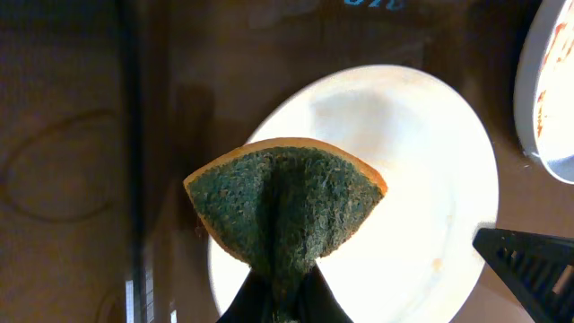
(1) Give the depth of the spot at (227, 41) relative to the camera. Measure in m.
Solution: 0.15 m
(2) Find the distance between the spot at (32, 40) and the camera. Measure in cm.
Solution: 12 cm
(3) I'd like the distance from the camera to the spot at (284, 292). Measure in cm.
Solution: 7 cm
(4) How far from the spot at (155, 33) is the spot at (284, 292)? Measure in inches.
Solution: 5 in
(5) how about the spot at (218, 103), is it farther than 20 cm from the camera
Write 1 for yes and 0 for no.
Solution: 0
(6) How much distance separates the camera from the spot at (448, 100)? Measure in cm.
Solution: 18 cm
